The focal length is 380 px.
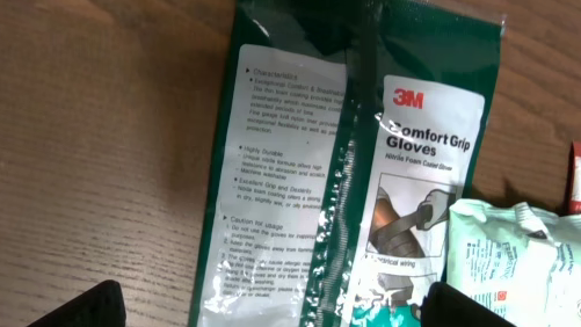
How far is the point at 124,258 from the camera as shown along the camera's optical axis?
176 millimetres

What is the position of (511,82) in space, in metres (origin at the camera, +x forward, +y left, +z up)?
(0.213, -0.121, 0.044)

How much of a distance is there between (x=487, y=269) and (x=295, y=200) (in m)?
0.10

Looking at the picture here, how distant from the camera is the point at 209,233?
17.6cm

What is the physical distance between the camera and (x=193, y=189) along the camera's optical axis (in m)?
0.18

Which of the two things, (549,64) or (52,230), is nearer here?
(52,230)

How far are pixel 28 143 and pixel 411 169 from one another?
179mm

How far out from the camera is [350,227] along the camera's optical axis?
18.2 cm

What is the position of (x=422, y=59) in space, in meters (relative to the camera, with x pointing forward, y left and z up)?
(0.190, -0.065, 0.051)

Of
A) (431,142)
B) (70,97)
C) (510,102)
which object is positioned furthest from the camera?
(510,102)

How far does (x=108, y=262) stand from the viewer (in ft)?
0.57

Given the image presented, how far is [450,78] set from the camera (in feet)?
0.63

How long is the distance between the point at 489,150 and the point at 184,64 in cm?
16.8

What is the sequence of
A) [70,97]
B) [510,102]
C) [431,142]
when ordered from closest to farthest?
1. [70,97]
2. [431,142]
3. [510,102]

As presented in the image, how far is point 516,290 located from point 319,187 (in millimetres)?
115

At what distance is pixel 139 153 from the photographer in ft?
0.57

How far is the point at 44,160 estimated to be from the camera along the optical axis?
0.546 feet

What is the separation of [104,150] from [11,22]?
2.72 inches

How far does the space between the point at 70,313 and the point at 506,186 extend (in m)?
0.22

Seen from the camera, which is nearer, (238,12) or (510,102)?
(238,12)

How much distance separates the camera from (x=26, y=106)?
0.537 feet

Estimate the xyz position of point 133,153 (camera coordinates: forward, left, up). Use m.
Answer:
(0.174, 0.074, 0.005)

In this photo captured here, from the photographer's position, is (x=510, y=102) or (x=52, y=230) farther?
(x=510, y=102)
